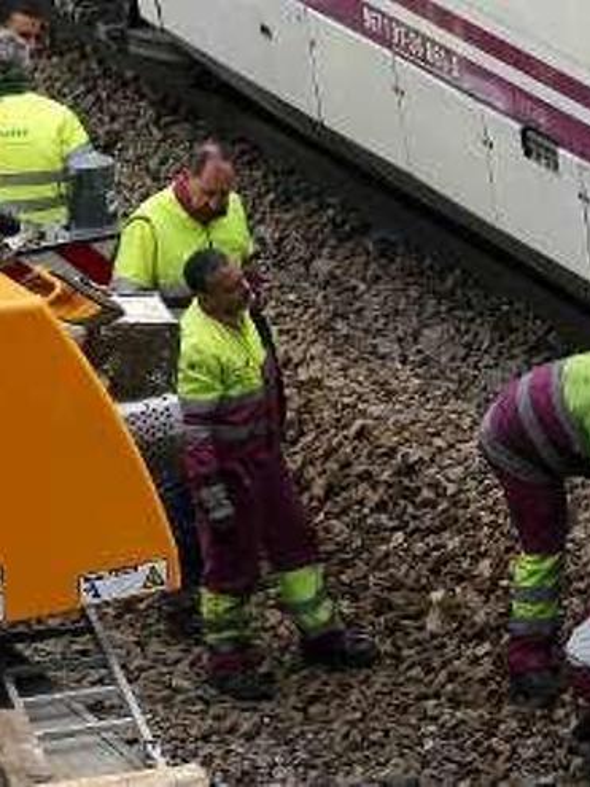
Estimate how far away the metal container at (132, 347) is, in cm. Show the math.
Endpoints: (130, 294), (130, 401)
True span ~ 32.6 cm
Span in the image = 401 - 294 = 107 px
Focal length ~ 5410 px
Depth = focal length * true span / span in the image = 5410 * 32.6 / 107 = 1648.3 cm
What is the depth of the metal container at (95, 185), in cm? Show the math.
Endpoints: (92, 148), (92, 231)
True span ~ 29.9 cm
Span in the image = 231 - 148 = 83 px
Depth = focal length * true span / span in the image = 5410 * 29.9 / 83 = 1948.9 cm
